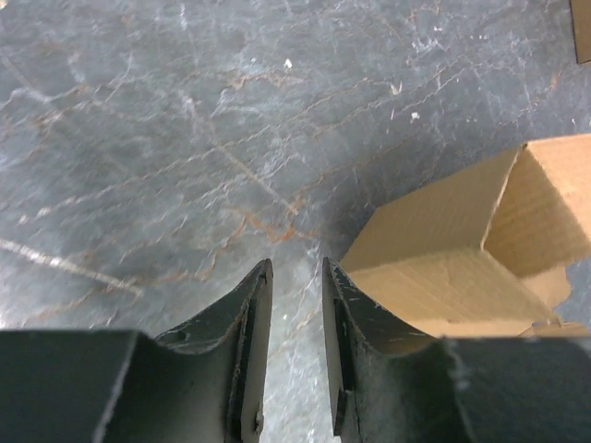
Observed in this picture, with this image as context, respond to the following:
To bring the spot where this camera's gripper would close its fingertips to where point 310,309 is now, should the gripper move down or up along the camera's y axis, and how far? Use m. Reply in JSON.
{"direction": "down", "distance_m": 0.030}

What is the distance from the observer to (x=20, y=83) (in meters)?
0.137

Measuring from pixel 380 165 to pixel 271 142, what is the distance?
8.1 cm

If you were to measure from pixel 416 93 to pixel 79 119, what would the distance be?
0.695 feet

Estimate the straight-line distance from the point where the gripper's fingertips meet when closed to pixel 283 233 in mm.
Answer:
51

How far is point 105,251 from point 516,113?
35.6cm

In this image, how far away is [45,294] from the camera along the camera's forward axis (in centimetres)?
14.0

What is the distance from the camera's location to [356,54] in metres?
0.229

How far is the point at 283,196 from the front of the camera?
0.198 meters

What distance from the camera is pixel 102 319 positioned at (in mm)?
151

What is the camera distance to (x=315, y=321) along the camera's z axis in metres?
0.208

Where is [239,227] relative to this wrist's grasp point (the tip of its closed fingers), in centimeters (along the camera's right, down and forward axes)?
(-2.9, -1.7, 3.5)

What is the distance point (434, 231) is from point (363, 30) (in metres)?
0.152

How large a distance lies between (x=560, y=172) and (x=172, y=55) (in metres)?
0.173

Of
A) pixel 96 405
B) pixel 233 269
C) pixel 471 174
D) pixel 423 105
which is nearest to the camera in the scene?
pixel 96 405

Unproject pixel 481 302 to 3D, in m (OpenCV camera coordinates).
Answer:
(0.070, 0.031, 0.139)

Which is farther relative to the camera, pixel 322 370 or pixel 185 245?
pixel 322 370

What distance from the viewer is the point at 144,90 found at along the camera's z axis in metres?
0.161

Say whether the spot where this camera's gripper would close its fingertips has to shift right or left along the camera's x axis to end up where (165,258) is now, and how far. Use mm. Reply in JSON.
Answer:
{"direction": "left", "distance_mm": 59}

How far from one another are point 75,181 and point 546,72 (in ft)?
1.415

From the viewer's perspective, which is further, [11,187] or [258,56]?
[258,56]

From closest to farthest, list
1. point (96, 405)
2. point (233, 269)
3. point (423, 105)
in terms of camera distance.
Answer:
point (96, 405), point (233, 269), point (423, 105)

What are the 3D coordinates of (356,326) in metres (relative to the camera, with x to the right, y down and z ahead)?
(0.012, 0.023, 0.081)

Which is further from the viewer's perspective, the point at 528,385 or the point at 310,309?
the point at 310,309

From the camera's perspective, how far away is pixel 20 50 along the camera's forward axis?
137 millimetres

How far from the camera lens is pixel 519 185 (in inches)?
5.65

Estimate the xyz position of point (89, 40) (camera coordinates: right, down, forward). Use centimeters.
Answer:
(-8.9, -7.6, 15.0)
